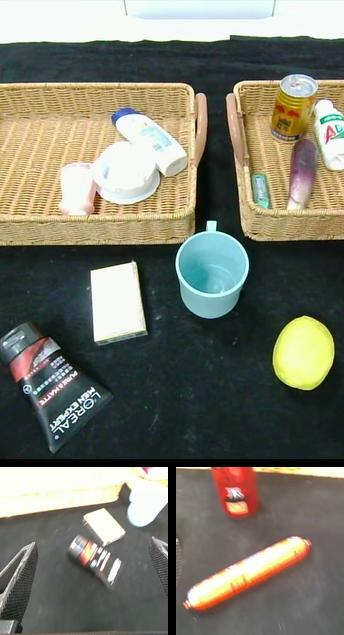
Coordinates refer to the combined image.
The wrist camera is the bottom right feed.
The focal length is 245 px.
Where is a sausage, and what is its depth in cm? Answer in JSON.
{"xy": [247, 572], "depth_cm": 29.7}
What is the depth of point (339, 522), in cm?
34.6
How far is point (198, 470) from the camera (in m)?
0.438
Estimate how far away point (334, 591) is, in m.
0.293
